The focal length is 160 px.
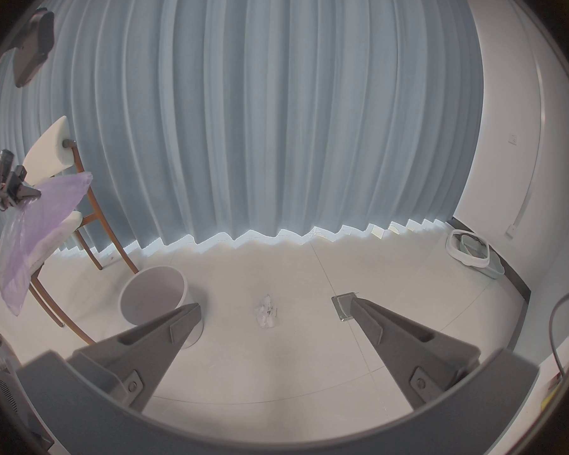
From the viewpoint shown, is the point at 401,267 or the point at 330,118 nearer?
the point at 330,118

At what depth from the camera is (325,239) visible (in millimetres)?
988

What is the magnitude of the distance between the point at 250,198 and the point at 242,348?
0.689 meters

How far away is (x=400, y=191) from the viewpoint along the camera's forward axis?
35.17 inches

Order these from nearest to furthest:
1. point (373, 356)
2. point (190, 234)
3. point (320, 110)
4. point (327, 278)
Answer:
point (373, 356) → point (320, 110) → point (327, 278) → point (190, 234)

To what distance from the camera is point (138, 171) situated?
559 millimetres

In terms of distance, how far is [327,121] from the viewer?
2.178ft

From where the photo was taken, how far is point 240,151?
2.280ft

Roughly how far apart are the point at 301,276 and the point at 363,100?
883 millimetres

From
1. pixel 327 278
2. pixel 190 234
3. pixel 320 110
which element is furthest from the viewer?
pixel 190 234

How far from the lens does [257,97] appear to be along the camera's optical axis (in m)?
0.567

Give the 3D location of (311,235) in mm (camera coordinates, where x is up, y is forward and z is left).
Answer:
(-50, 1016, -172)

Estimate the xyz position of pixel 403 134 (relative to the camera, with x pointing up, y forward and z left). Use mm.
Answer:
(502, 698, -649)

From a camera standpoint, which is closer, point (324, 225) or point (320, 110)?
point (320, 110)

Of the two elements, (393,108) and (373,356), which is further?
(393,108)

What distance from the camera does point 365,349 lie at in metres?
0.461

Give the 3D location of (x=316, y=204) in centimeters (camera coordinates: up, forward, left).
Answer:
(12.8, 90.8, -18.2)

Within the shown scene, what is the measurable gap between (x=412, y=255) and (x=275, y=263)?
0.860m

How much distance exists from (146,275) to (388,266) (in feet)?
3.602

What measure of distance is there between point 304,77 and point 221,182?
60.0 cm

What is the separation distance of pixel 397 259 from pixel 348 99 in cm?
89.4

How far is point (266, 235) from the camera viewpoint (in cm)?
94.1

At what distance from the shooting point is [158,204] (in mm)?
691
